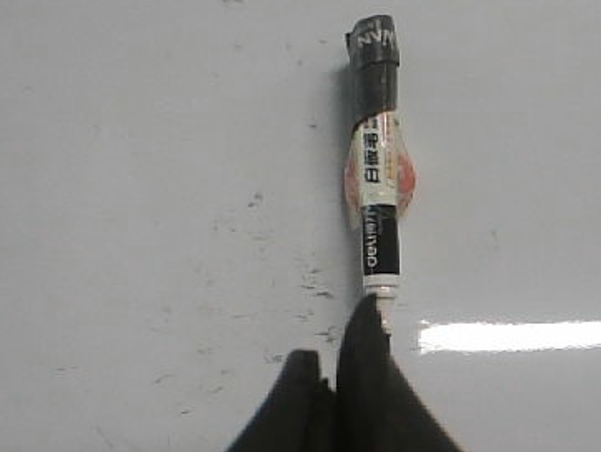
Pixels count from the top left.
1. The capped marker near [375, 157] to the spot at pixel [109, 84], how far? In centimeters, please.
12.5 centimeters
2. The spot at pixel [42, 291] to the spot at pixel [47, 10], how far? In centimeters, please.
12.5 centimeters
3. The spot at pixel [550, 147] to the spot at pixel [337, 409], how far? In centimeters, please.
24.8 centimeters
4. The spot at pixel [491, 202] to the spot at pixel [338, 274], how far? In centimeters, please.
7.1 centimeters
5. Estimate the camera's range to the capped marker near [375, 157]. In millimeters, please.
321 millimeters
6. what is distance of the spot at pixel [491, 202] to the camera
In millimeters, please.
339 millimeters
